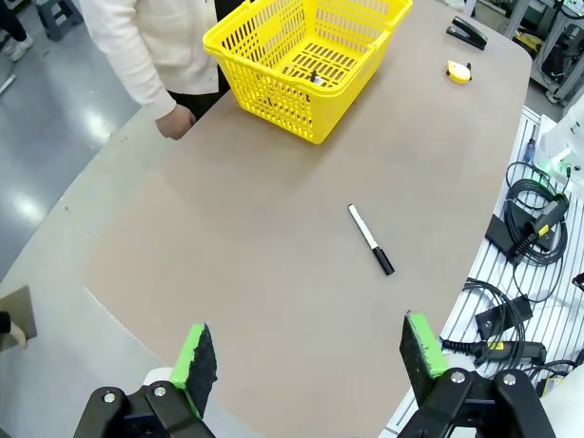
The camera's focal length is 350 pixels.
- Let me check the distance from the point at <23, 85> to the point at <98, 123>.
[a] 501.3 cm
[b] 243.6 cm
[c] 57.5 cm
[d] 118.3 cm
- d
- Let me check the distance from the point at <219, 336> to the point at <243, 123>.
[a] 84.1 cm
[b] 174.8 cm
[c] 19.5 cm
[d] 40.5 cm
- d
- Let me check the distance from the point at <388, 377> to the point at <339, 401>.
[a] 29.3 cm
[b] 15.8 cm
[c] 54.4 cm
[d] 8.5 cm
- d
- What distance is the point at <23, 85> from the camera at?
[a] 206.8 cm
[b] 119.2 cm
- a
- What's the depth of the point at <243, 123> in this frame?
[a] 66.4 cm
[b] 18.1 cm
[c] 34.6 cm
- a
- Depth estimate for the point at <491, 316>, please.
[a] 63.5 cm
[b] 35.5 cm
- a
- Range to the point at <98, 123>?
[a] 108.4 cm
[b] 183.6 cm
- b
